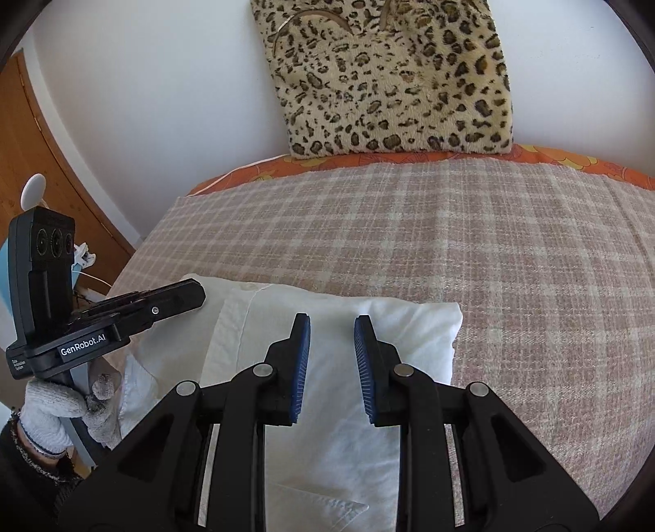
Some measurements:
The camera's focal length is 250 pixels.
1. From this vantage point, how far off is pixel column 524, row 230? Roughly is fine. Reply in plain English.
I'd estimate 7 in.
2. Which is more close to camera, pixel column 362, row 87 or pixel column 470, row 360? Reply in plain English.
Pixel column 470, row 360 is closest.
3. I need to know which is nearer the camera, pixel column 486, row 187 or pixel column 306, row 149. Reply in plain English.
The nearer one is pixel column 486, row 187.
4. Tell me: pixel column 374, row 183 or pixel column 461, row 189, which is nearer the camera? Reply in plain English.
Closer: pixel column 461, row 189
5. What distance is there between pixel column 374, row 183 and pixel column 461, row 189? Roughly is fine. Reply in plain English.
It's about 4 in.
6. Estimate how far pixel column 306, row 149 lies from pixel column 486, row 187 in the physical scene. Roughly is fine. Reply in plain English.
The distance is about 11 in.
